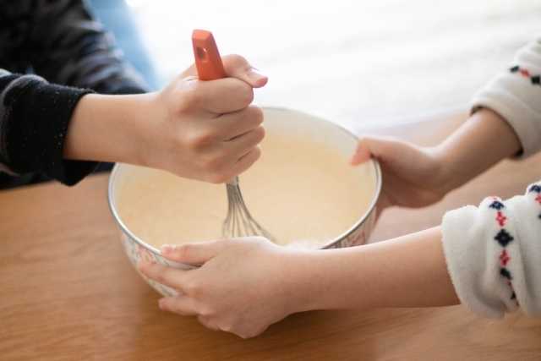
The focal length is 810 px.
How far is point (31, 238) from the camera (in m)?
0.739
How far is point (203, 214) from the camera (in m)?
0.766
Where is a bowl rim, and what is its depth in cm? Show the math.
Pixel: (325, 246)
Edge pixels: (110, 208), (381, 180)
Size in the image = sqrt((381 - 110)^2 + (208 - 180)^2) = 272 px
True size: about 21.0 cm
Depth = focal length * true size / size in the image = 810 * 21.0 / 272 = 62.5 cm
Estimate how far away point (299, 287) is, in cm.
59.5
